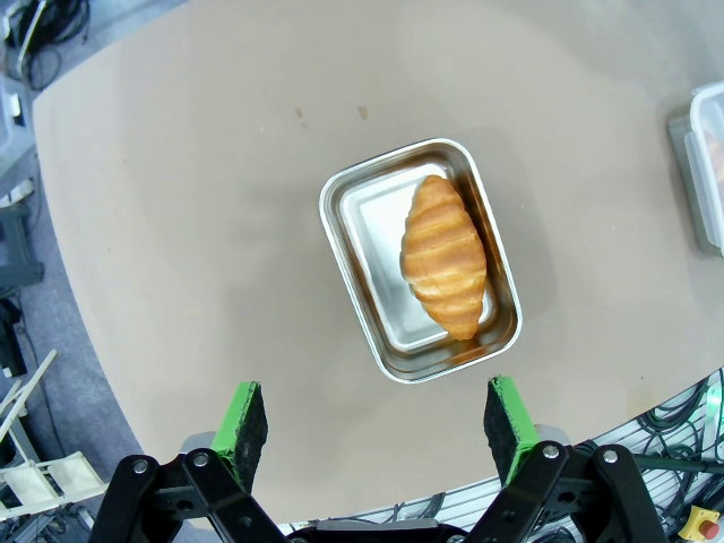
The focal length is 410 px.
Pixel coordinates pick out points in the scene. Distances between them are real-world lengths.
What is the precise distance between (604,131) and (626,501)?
37.9 cm

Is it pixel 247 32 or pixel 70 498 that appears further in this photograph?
pixel 70 498

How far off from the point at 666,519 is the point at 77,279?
111.6cm

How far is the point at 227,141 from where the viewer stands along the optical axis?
0.360 metres

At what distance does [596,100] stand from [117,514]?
0.452 meters

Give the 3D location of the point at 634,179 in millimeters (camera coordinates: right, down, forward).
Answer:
(277, -99, 345)

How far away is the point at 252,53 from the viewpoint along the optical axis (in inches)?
13.51

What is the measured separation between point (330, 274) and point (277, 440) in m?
0.193

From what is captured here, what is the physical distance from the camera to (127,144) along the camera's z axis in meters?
0.364

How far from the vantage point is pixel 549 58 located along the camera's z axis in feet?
1.079

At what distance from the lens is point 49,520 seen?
147.1cm

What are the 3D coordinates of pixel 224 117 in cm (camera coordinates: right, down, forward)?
(-13.0, -15.2, 35.6)

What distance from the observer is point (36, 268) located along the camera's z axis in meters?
1.219

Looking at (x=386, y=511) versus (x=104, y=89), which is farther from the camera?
(x=386, y=511)

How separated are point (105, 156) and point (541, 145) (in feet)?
1.450

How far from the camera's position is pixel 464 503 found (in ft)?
1.857

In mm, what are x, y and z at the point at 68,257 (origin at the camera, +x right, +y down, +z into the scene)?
(-338, -23, 390)

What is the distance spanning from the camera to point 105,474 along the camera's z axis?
139.4 centimetres

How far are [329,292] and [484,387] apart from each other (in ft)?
0.597

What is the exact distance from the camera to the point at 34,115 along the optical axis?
36.2cm

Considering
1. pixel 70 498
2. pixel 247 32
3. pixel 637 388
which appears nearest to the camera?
pixel 247 32

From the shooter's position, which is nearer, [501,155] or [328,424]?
[501,155]

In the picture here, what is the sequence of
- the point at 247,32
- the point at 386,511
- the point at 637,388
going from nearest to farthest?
the point at 247,32, the point at 637,388, the point at 386,511
